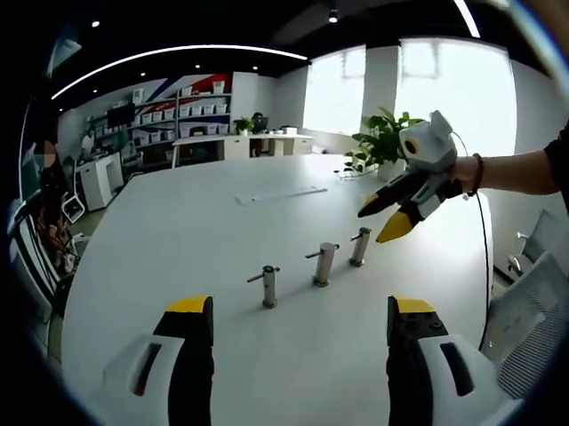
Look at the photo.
Operator: Who's closer to the camera, pixel (153, 314) or pixel (147, 145)? Tell me briefly.
Robot: That's pixel (153, 314).
Operator: how far away is pixel (371, 110) from the camera in this shot
Answer in inches. Tell me briefly.
Robot: It's roughly 98.7 inches from the lens.
Operator: the depth at pixel (310, 107)? Answer in inches. Tell me briefly.
Robot: 151.7 inches.
Operator: What's the distance to pixel (227, 236) from the camera position? Answer in inches. Tell me briefly.
Robot: Around 13.7 inches.
Operator: Compute the norm of the vector from pixel (228, 257) to pixel (147, 145). Answer in inches. Tell me briefly.
Robot: Straight line: 207.7 inches.
Operator: Can you tell me whether pixel (453, 232) or pixel (228, 257) is closer to the camera? Tell me briefly.
Robot: Closer: pixel (228, 257)
Operator: distance pixel (453, 232) and pixel (227, 236)
Answer in inches. Tell me briefly.
Robot: About 24.5 inches, straight-line.
Operator: how far between pixel (153, 314) and pixel (371, 110)
Answer in inches. Tell me briefly.
Robot: Best guess: 129.1 inches.
